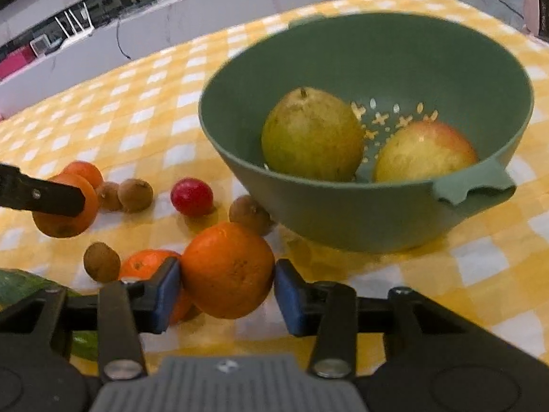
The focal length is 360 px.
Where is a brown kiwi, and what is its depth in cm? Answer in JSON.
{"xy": [245, 210], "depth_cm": 21.8}
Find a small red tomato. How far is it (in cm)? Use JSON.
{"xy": [190, 195], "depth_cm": 24.7}
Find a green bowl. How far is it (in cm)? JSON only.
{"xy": [403, 69], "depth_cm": 25.1}
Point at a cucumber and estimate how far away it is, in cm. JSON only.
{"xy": [5, 288], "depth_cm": 21.0}
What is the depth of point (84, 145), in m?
0.412
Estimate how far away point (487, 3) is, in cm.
135.7
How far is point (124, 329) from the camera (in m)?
0.072
